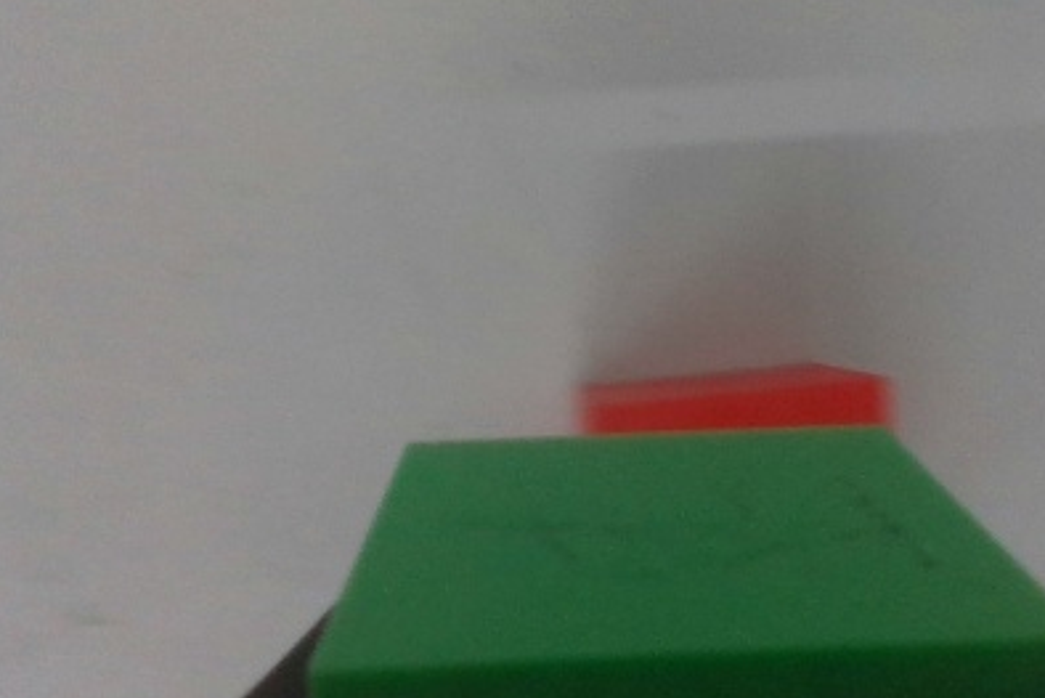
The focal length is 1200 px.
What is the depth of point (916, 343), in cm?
25.0
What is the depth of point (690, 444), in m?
0.138
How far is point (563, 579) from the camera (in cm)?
9.5
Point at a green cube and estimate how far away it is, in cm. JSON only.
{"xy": [696, 635], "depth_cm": 8.4}
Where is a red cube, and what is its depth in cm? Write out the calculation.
Position in the image: (730, 402)
Edge pixels: (578, 405), (888, 392)
Size in pixels = √((888 − 578)² + (405 − 392)²) = 310 px
True size ≈ 6.3 cm
Distance = focal length × true size ÷ size in pixels = 1200 × 6.3 ÷ 310 = 24.4 cm
